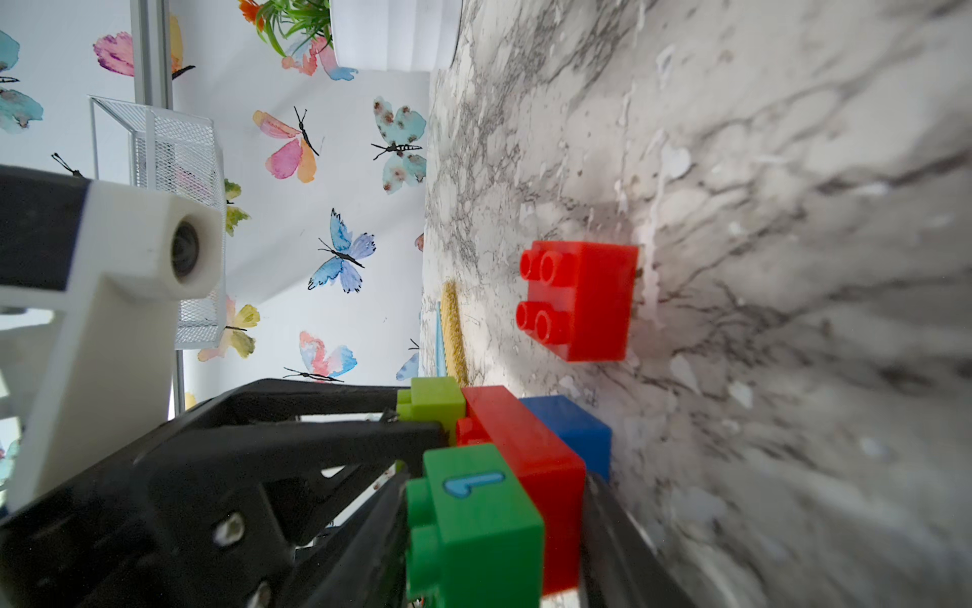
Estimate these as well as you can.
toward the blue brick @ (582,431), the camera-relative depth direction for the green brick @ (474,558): farther
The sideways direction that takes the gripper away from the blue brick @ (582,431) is left.
